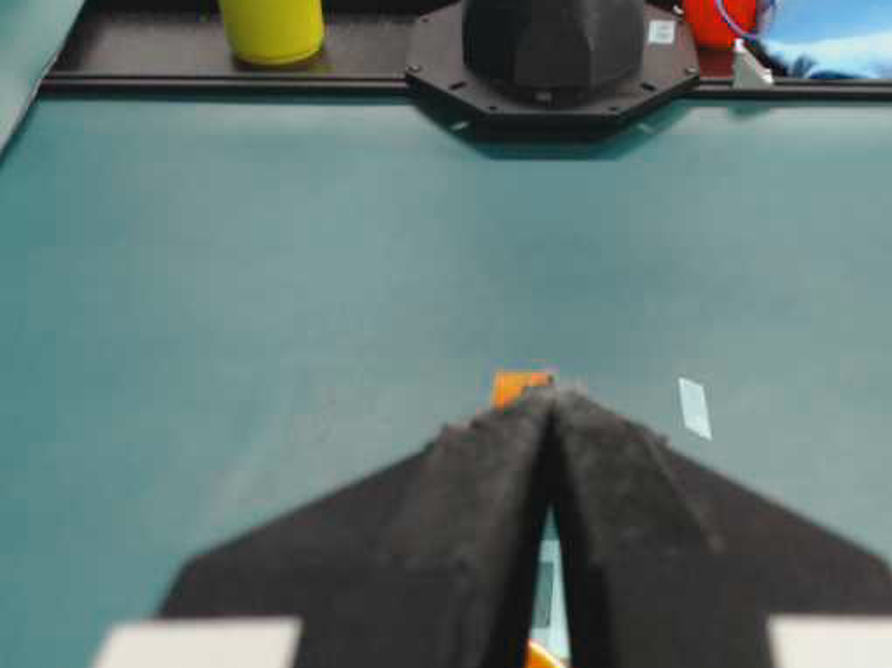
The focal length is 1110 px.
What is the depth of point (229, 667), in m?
0.061
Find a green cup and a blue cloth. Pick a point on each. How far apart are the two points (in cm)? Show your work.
Green cup: at (271, 9), depth: about 82.7 cm
Blue cloth: at (857, 20), depth: about 89.6 cm
Gap in the image plane: about 45.6 cm
Depth gap = 89.6 - 82.7 = 6.9 cm
Distance = sqrt(gap in the image plane^2 + depth gap^2) = sqrt(45.6^2 + 6.9^2) = 46.1 cm
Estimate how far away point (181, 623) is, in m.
0.065
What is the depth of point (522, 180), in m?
0.733
